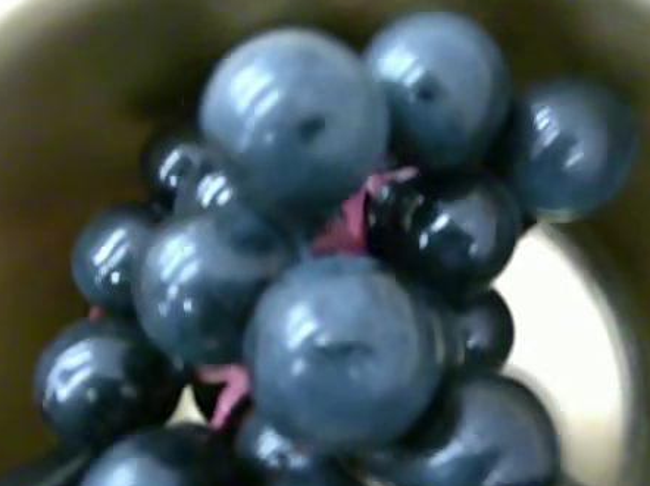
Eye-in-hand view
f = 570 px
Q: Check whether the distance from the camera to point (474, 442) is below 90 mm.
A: yes
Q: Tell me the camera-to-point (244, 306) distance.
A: approx. 79 mm
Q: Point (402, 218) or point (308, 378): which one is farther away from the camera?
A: point (402, 218)
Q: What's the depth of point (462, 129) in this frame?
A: approx. 81 mm
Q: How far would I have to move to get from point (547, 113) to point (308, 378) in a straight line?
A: approx. 54 mm
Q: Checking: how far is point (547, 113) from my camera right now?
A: approx. 85 mm
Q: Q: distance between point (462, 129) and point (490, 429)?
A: approx. 42 mm
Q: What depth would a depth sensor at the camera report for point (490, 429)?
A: approx. 70 mm
